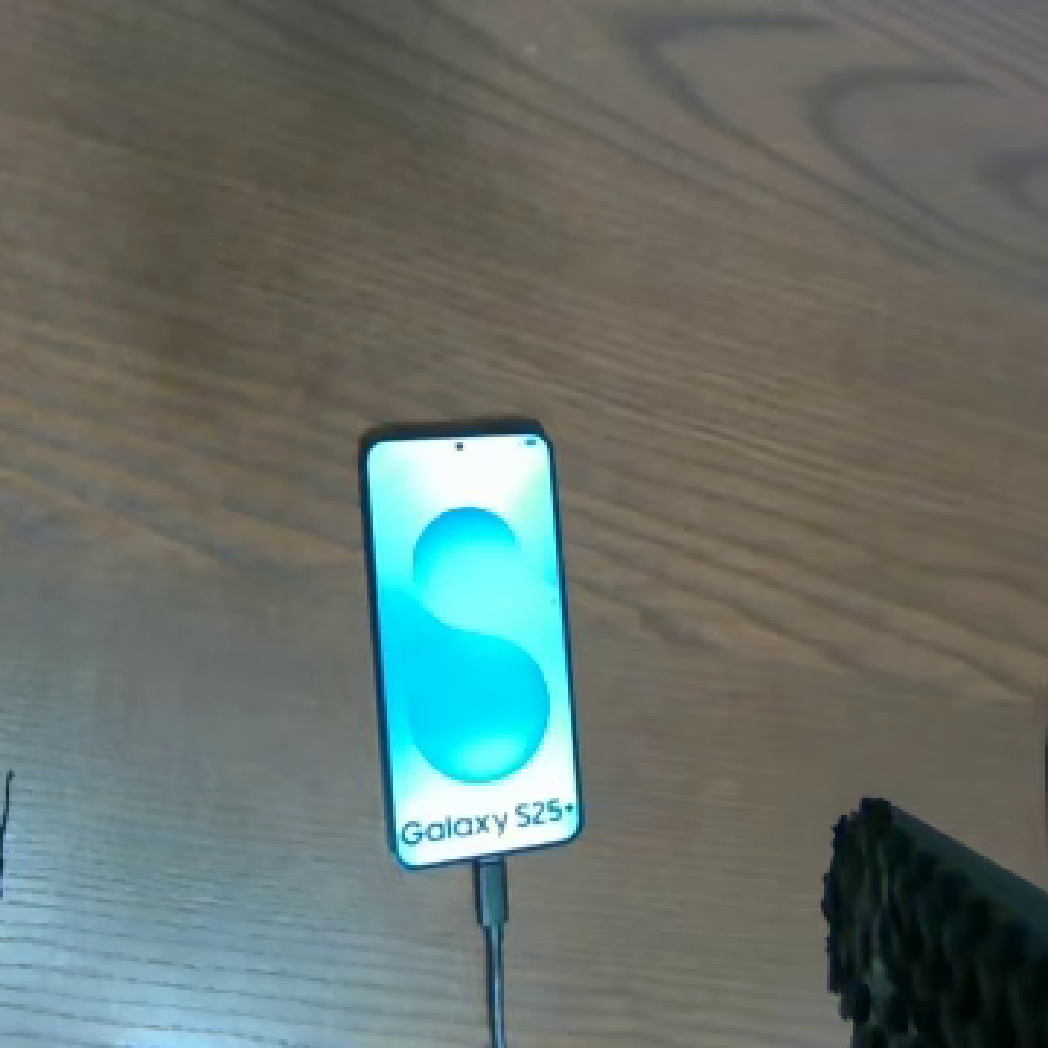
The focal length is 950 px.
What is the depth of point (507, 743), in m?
0.355
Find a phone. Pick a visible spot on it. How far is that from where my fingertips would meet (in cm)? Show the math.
Where the fingertips would meet: pixel (403, 860), depth ~ 9.5 cm
Phone: pixel (458, 478), depth ~ 35.5 cm
Forward = object depth - fingertip depth = 35.5 - 9.5 = 26.0 cm
Right of the fingertips ~ 1.8 cm
Down from the fingertips ~ -5.1 cm
Distance = sqrt(forward**2 + right**2 + down**2) = sqrt(26.0**2 + 1.8**2 + (-5.1)**2) = 26.6 cm
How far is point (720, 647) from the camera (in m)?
0.392
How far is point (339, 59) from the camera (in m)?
0.360
